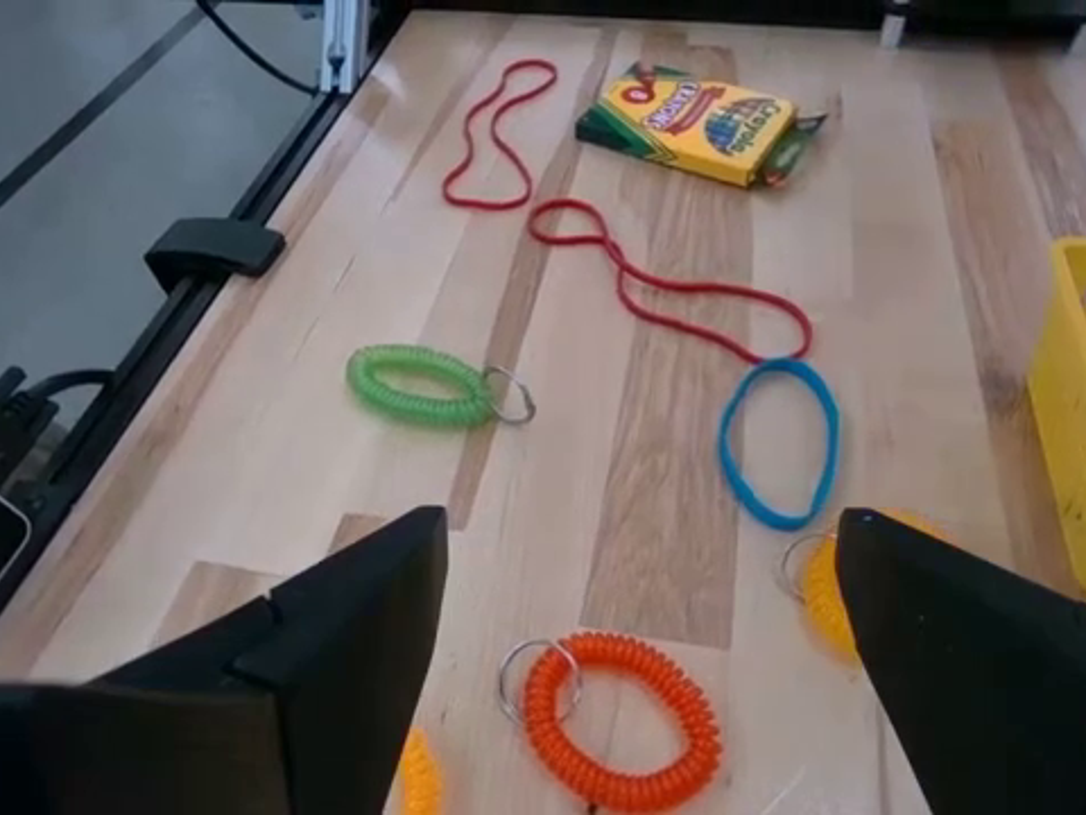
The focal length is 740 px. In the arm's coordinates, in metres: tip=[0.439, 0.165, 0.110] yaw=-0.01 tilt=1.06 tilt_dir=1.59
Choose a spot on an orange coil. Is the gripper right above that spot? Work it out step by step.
Orange coil: at (609, 653)
Where the gripper would land: (632, 761)
Error right in the picture ≈ -0.005 m
Error up in the picture ≈ 0.028 m
Picture right, in the arm's axes = (cos(yaw), sin(yaw)) = (cos(-0.01), sin(-0.01)) = (1.000, -0.010)
Picture up, in the arm's axes = (-sin(yaw), cos(yaw)) = (0.010, 1.000)
Move = error right × picture right + error up × picture up = -0.005 × (1.000, -0.010) + 0.028 × (0.010, 1.000) = (-0.005, 0.028) m
Target = tip + move = (0.439, 0.165) + (-0.005, 0.028) = (0.434, 0.193) m
Distance to move = √((-0.005)² + 0.028²) = 0.028 m
Lined up (within 0.02 m)? 0.028 ≥ 0.02, so no
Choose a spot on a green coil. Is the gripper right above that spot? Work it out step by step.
Green coil: at (440, 410)
Where the gripper would land: (632, 761)
Error right in the picture ≈ -0.066 m
Error up in the picture ≈ 0.119 m
Picture right, in the arm's axes = (cos(yaw), sin(yaw)) = (cos(-0.01), sin(-0.01)) = (1.000, -0.010)
Picture up, in the arm's axes = (-sin(yaw), cos(yaw)) = (0.010, 1.000)
Move = error right × picture right + error up × picture up = -0.066 × (1.000, -0.010) + 0.119 × (0.010, 1.000) = (-0.065, 0.120) m
Target = tip + move = (0.439, 0.165) + (-0.065, 0.120) = (0.374, 0.285) m
Distance to move = √((-0.065)² + 0.120²) = 0.136 m
Lined up (within 0.02 m)? 0.136 ≥ 0.02, so no
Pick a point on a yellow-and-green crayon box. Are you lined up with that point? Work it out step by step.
Yellow-and-green crayon box: at (711, 127)
Where the gripper would land: (632, 761)
Error right in the picture ≈ 0.052 m
Error up in the picture ≈ 0.290 m
Picture right, in the arm's axes = (cos(yaw), sin(yaw)) = (cos(-0.01), sin(-0.01)) = (1.000, -0.010)
Picture up, in the arm's axes = (-sin(yaw), cos(yaw)) = (0.010, 1.000)
Move = error right × picture right + error up × picture up = 0.052 × (1.000, -0.010) + 0.290 × (0.010, 1.000) = (0.055, 0.289) m
Target = tip + move = (0.439, 0.165) + (0.055, 0.289) = (0.494, 0.454) m
Distance to move = √(0.055² + 0.289²) = 0.294 m
Lined up (within 0.02 m)? 0.294 ≥ 0.02, so no
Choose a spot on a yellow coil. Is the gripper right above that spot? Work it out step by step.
Yellow coil: at (419, 770)
Where the gripper would land: (632, 761)
Error right in the picture ≈ -0.058 m
Error up in the picture ≈ -0.004 m
Picture right, in the arm's axes = (cos(yaw), sin(yaw)) = (cos(-0.01), sin(-0.01)) = (1.000, -0.010)
Picture up, in the arm's axes = (-sin(yaw), cos(yaw)) = (0.010, 1.000)
Move = error right × picture right + error up × picture up = -0.058 × (1.000, -0.010) + (-0.004) × (0.010, 1.000) = (-0.058, -0.003) m
Target = tip + move = (0.439, 0.165) + (-0.058, -0.003) = (0.381, 0.162) m
Distance to move = √((-0.058)² + (-0.003)²) = 0.058 m
Lined up (within 0.02 m)? 0.058 ≥ 0.02, so no
